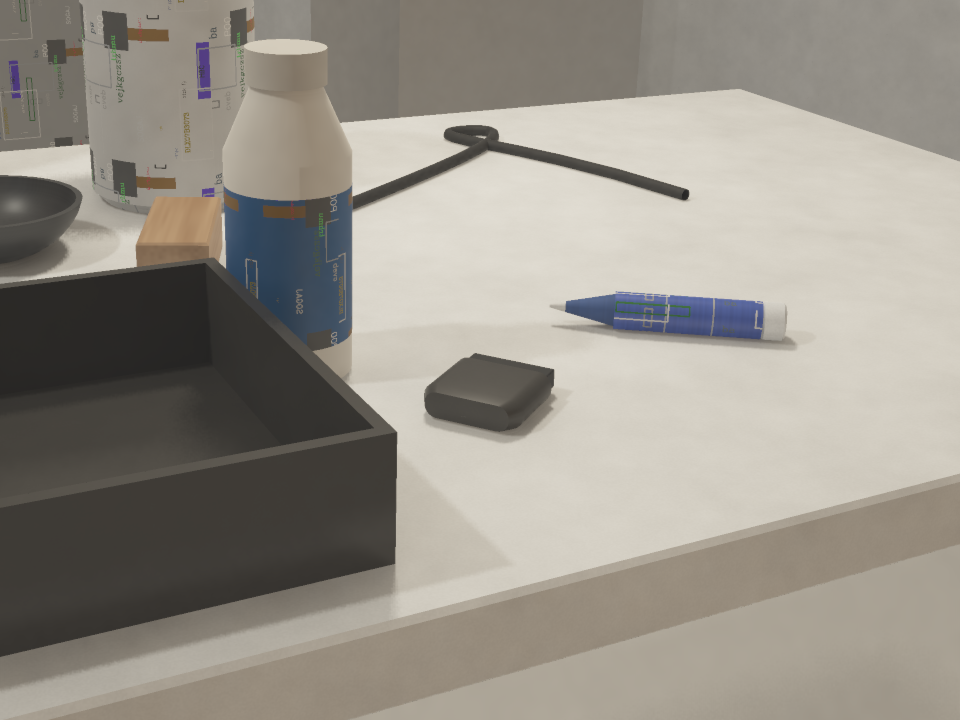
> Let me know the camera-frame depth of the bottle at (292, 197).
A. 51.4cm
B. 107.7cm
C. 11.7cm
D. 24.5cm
A.
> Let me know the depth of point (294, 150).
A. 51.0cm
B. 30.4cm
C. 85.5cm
A.
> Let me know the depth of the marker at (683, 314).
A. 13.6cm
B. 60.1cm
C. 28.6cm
B.
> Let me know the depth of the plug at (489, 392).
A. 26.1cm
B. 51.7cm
B.
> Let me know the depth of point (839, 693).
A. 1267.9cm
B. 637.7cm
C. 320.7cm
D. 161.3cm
D.
